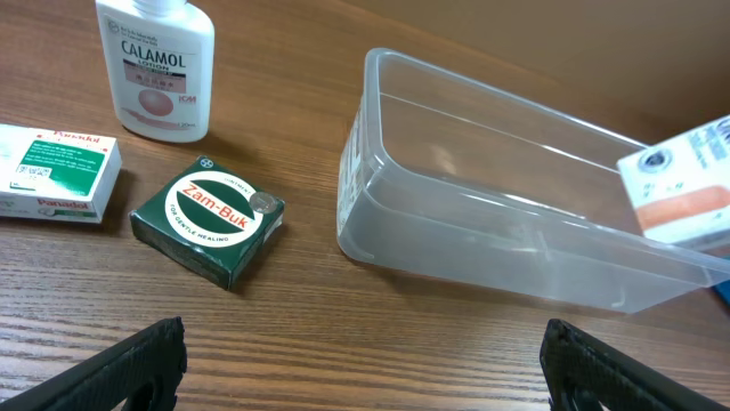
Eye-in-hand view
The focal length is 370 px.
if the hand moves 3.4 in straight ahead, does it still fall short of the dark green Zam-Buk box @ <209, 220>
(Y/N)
Y
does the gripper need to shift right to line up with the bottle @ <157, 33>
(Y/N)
N
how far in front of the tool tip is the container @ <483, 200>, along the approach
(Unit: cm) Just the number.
11.3
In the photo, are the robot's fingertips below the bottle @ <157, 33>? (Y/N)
Y
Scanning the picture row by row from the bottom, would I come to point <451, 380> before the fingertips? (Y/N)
Y
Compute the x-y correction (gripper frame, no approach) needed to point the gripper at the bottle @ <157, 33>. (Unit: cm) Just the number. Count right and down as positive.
[-11.7, -6.8]
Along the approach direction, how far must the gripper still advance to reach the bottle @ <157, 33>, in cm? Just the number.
15.9
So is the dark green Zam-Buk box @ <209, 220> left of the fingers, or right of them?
left
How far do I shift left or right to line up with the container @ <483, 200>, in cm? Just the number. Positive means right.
6.5
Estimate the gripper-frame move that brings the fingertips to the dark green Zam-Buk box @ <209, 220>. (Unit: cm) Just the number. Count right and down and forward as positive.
[-9.1, 3.1, 11.9]
